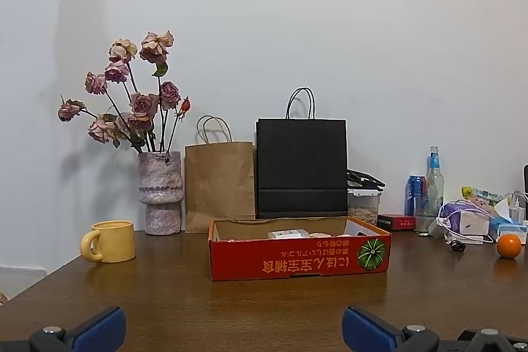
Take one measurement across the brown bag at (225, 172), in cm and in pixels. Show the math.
Actual span ≈ 20.6 cm
Endpoints: (185, 174), (253, 172)
Span in the image = √((253 - 185)² + (174 - 172)²) = 68 px
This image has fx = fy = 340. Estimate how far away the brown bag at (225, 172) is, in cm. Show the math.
Distance from the camera = focal length × actual span / span in the image = 340 × 20.6 / 68 = 103.0 cm
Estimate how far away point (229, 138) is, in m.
1.017
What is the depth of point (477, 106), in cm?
94.9
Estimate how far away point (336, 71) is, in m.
0.966
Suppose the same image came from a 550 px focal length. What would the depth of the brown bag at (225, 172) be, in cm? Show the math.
Distance from the camera = focal length × actual span / span in the image = 550 × 20.6 / 68 = 166.6 cm
